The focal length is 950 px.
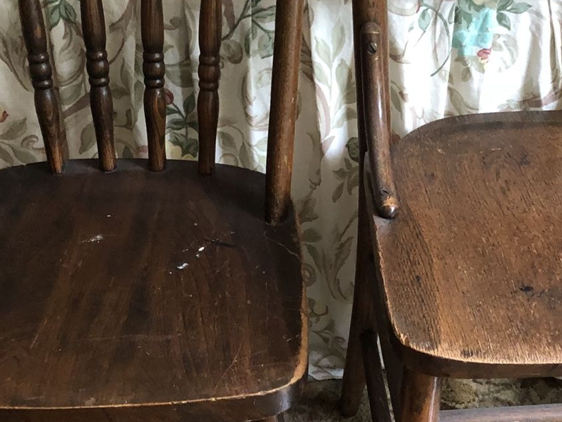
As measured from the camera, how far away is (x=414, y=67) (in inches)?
40.7

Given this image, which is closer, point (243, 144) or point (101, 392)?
point (101, 392)

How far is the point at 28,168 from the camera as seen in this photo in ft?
3.34

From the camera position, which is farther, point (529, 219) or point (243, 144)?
point (243, 144)

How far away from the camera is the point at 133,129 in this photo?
112 cm

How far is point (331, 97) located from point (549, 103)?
252 millimetres

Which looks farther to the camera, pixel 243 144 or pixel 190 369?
pixel 243 144

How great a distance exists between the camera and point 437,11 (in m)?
1.01

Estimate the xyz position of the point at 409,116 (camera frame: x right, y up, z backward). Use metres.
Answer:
(0.14, 0.11, -1.06)

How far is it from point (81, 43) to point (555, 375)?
0.62m

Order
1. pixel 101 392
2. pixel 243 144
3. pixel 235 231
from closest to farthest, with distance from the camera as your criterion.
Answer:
pixel 101 392 → pixel 235 231 → pixel 243 144

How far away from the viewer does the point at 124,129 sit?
44.2 inches

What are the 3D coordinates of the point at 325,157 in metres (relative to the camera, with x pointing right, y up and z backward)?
(0.05, 0.06, -1.10)

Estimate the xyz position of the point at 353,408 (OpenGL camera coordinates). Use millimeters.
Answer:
(93, -253, -1210)

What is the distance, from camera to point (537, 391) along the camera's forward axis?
123 cm

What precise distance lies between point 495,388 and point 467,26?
0.50 m

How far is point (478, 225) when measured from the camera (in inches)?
32.8

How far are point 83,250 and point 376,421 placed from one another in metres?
0.33

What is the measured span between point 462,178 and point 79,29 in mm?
442

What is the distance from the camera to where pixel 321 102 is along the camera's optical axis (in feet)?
3.45

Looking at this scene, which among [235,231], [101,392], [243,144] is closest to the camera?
[101,392]

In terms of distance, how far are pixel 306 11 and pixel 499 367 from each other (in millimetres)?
476

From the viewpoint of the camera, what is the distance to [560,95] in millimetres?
1066
